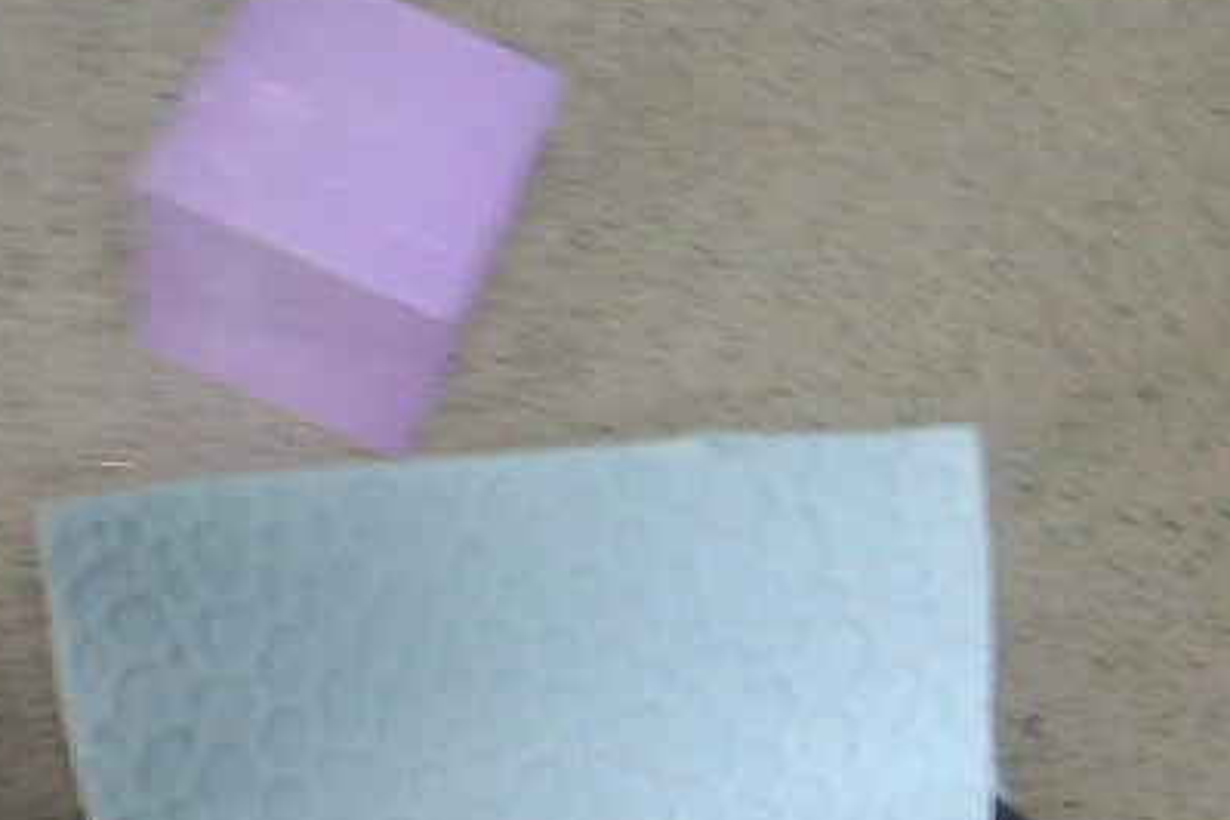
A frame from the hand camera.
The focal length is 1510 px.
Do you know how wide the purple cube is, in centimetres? Roughly 5.9 cm.
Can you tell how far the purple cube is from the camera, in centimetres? Roughly 26.6 cm.
